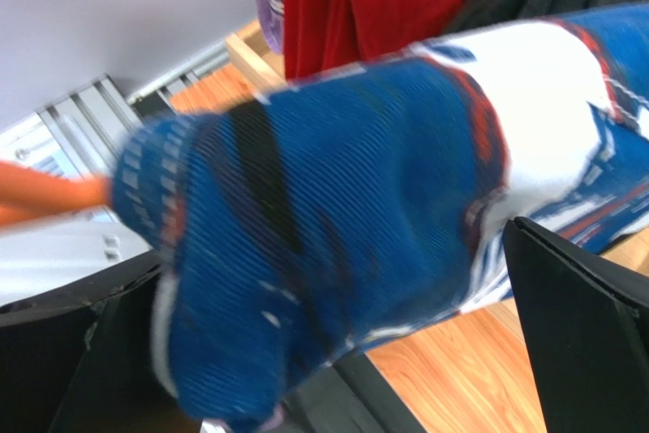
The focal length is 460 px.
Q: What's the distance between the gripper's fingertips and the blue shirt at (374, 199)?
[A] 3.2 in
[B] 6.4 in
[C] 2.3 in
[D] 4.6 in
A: [C] 2.3 in
